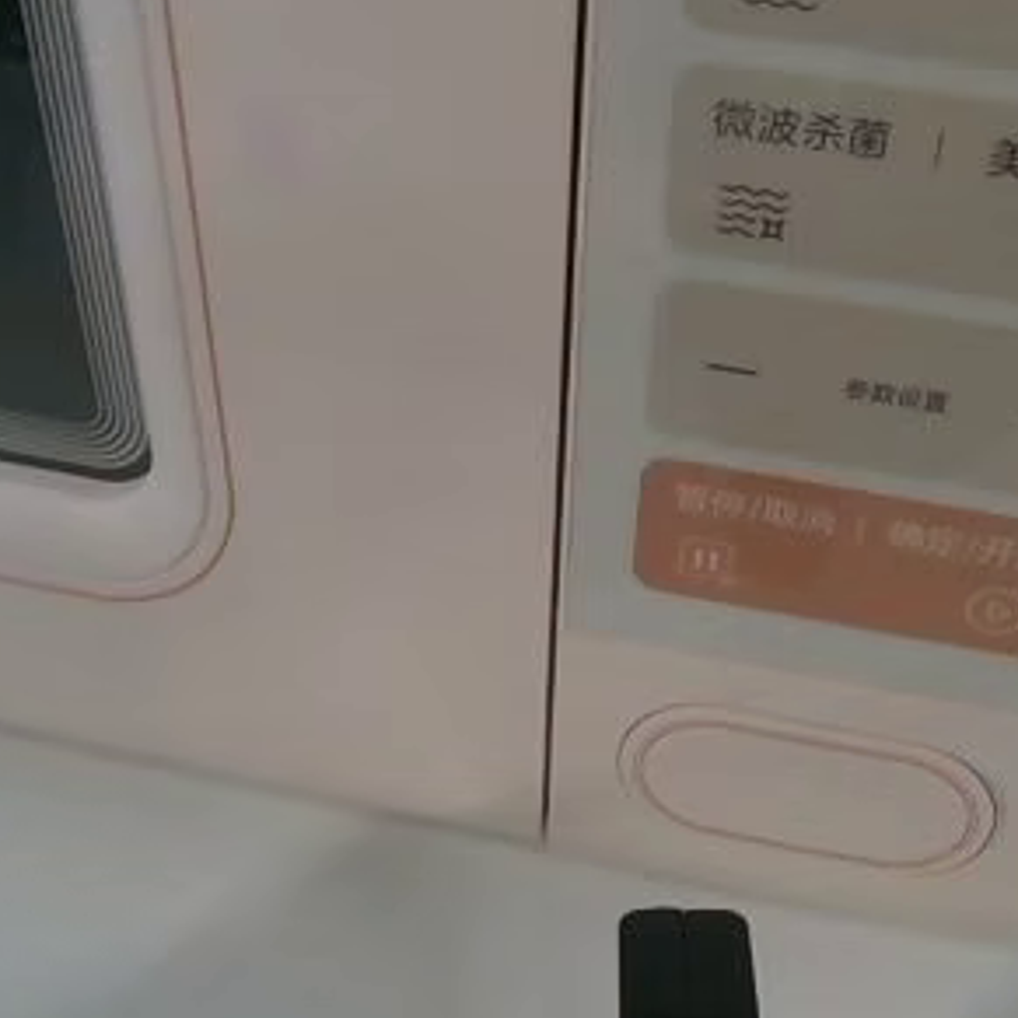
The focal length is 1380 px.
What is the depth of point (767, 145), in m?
0.151
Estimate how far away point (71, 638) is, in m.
0.228
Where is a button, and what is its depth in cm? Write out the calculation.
Pixel: (813, 792)
Opposite edges: (625, 758), (994, 824)
Size in pixels = sqrt((994 - 625)**2 + (824 - 758)**2) = 375 px
Actual size ~ 5.6 cm
Depth = focal length * actual size / size in pixels = 1380 * 5.6 / 375 = 20.6 cm
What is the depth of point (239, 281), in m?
0.178
